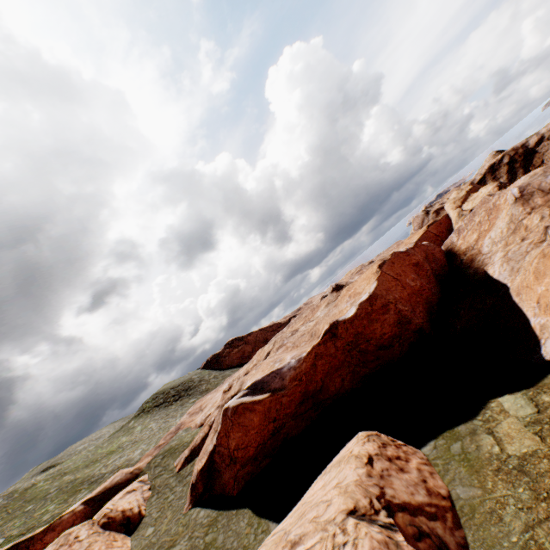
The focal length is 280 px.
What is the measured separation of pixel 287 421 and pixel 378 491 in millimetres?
11435

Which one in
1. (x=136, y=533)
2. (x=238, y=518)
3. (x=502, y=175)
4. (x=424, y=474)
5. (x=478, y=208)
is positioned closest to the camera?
(x=424, y=474)

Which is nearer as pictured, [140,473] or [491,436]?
[491,436]

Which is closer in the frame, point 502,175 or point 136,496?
point 136,496

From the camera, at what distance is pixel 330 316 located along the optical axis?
1210 inches

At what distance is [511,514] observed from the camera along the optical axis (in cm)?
1048

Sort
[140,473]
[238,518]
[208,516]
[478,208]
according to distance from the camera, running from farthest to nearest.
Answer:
[478,208], [140,473], [208,516], [238,518]

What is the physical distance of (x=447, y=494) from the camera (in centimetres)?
1232

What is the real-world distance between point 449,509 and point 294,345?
2029cm

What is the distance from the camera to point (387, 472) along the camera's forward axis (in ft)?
42.7

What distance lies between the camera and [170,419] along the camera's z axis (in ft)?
153

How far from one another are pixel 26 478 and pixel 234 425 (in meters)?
80.8

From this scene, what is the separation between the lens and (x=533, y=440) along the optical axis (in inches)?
503

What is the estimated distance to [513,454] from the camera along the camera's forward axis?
12.6 meters

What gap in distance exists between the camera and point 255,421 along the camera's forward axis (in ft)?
68.6

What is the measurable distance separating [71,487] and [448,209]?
73822 mm

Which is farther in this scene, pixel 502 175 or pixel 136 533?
pixel 502 175

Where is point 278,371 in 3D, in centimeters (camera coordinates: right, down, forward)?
(29, 807, 2287)

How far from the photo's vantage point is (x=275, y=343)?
34.3 metres

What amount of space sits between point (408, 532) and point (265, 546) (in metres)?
6.20

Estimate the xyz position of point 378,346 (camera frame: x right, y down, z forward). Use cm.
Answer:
(957, 668, 2548)

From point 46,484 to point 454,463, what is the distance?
55.3 m

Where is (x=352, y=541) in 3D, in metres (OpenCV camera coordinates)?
(2.55, 8.80, 9.05)
